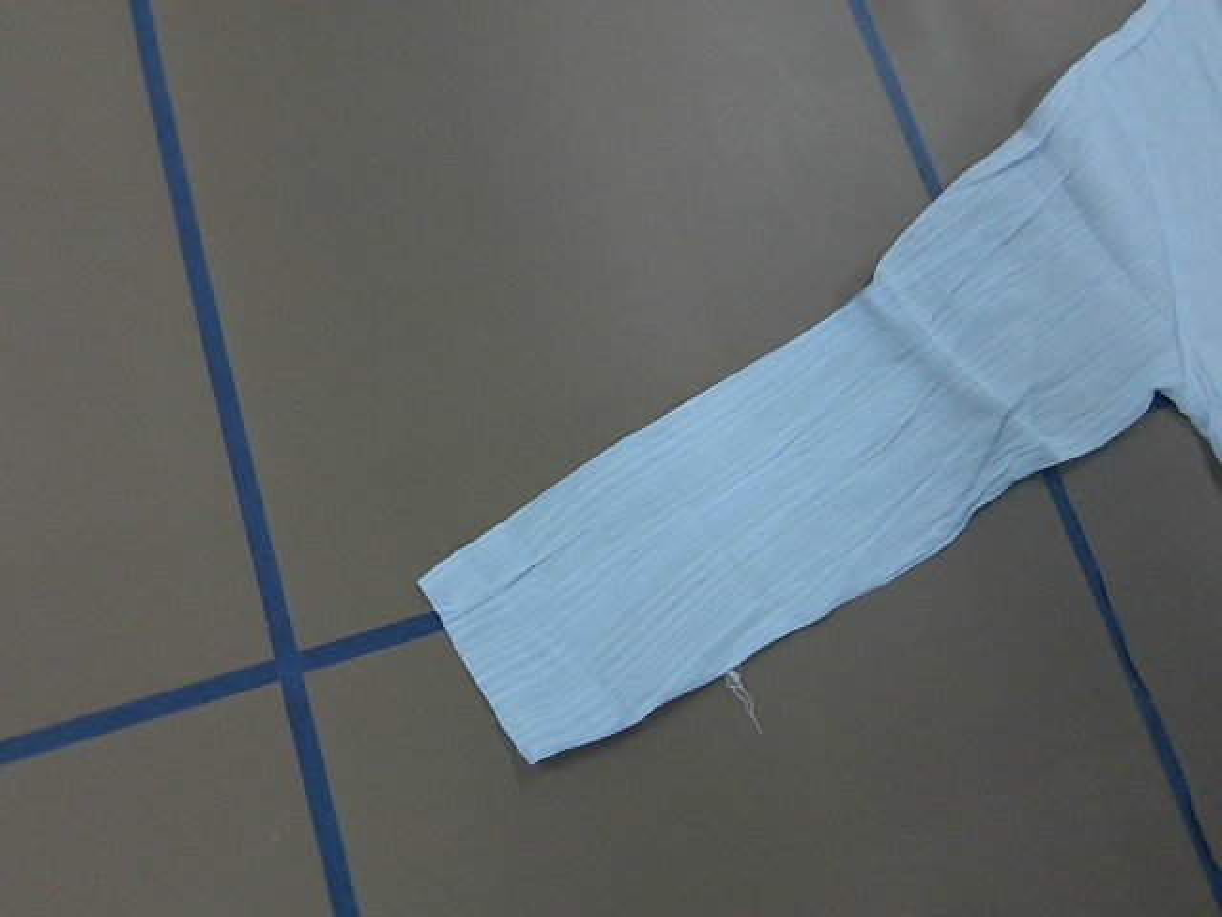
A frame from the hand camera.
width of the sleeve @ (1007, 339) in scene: 132 millimeters
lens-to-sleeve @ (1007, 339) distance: 494 millimeters
